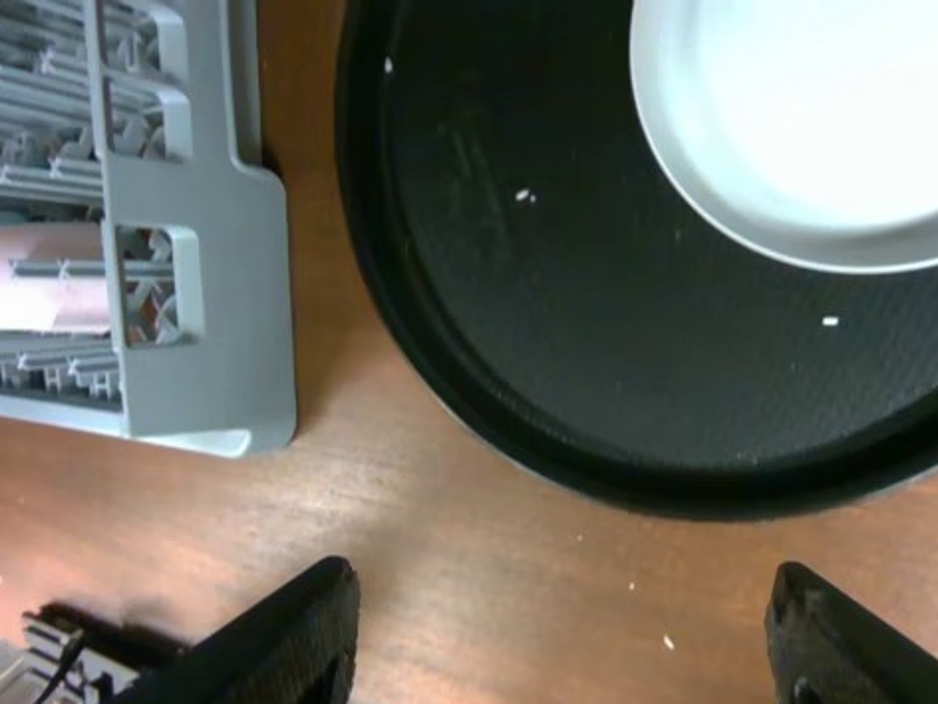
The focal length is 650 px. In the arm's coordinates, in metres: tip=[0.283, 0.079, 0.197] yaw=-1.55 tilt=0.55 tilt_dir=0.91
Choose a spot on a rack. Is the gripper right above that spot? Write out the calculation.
Rack: pixel (94, 92)
Going straight down, the gripper lands at: (767, 398)
Gap right in the image ≈ -0.293 m
Gap up in the image ≈ 0.139 m
Image right, in the arm's axes = (cos(yaw), sin(yaw)) = (cos(-1.55), sin(-1.55)) = (0.021, -1.000)
Image up, in the arm's axes = (-sin(yaw), cos(yaw)) = (1.000, 0.021)
Move = gap right × image right + gap up × image up = -0.293 × (0.021, -1.000) + 0.139 × (1.000, 0.021) = (0.133, 0.296) m
Goal = tip + move = (0.283, 0.079) + (0.133, 0.296) = (0.416, 0.375) m
Distance to move = √(0.133² + 0.296²) = 0.325 m
Lined up (within 0.02 m)? 0.325 ≥ 0.02, so no
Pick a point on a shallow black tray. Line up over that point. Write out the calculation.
Shallow black tray: pixel (619, 345)
Going straight down, the gripper lands at: (767, 398)
Gap right in the image ≈ -0.068 m
Gap up in the image ≈ 0.020 m
Image right, in the arm's axes = (cos(yaw), sin(yaw)) = (cos(-1.55), sin(-1.55)) = (0.021, -1.000)
Image up, in the arm's axes = (-sin(yaw), cos(yaw)) = (1.000, 0.021)
Move = gap right × image right + gap up × image up = -0.068 × (0.021, -1.000) + 0.020 × (1.000, 0.021) = (0.019, 0.068) m
Goal = tip + move = (0.283, 0.079) + (0.019, 0.068) = (0.302, 0.147) m
Distance to move = √(0.019² + 0.068²) = 0.071 m
Lined up before the move (within 0.02 m)? 0.071 ≥ 0.02, so no
